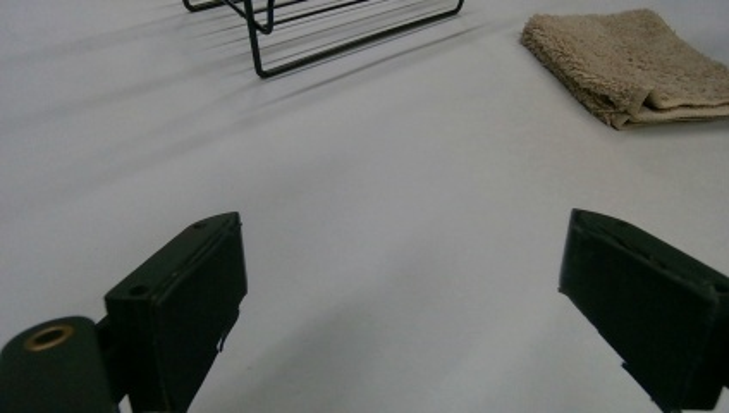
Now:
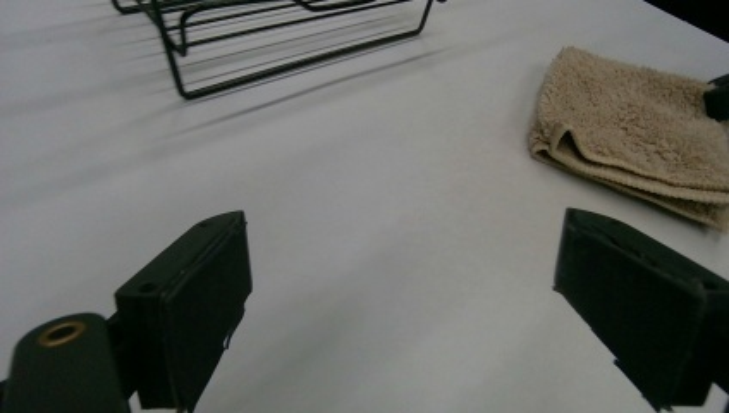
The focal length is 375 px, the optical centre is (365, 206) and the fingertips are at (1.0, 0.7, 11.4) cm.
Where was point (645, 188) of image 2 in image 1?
[700, 114]
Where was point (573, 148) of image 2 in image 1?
[647, 104]
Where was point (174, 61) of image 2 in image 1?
[256, 42]
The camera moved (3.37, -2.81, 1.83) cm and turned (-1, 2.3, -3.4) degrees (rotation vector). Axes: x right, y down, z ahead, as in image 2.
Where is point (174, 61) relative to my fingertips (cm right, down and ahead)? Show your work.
In image 1: (256, 42)
Lens distortion: small
Without the rotation = (256, 42) rotated by (1, -2.3, 3.4) degrees = (249, 25)
Disparity in x = 249 - 174 = 75 px
Pixels from centre = 249 - 365 = -116 px
Depth = (focal length * move right - pixels from centre * move ahead) / disparity = (375 * 3.37 - (-116) * 1.83) / 75 = (1263.75 - (-212.28)) / 75 = 1476.03 / 75 = 19.7 cm
Right of the camera ≈ -10.2 cm
Down from the camera ≈ -7.7 cm
From the fingertips = (right, down, depth) - fingertips = (-10.2, -7.7, 19.7) - (1.0, 0.7, 11.4) = (-11.2, -8.4, 8.3) cm
Would the fingertips close on that exact spot? no
